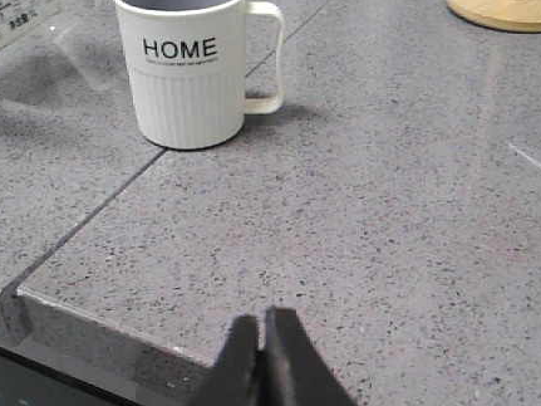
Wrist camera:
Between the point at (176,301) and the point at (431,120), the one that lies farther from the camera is the point at (431,120).
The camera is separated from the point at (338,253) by three hundred thirty-five millimetres.
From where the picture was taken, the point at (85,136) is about four hundred thirty millimetres away.
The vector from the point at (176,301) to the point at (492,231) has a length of one hundred seventy-nine millimetres.
